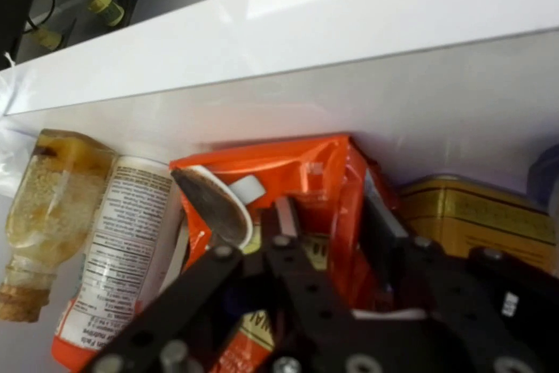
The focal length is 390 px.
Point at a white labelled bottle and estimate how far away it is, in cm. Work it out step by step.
Pixel: (126, 234)
Endpoints: (94, 351), (160, 163)
Size in the image = sqrt((160 - 94)^2 + (351 - 163)^2) = 199 px
Real size ≈ 12.6 cm
Depth = focal length * real size / size in the image = 390 * 12.6 / 199 = 24.7 cm
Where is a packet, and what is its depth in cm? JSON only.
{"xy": [266, 161], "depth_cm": 16.9}
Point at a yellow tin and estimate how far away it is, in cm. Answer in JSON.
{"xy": [479, 217], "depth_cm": 16.7}
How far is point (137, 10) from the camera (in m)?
0.642
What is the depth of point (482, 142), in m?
0.133
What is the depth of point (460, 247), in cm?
16.4
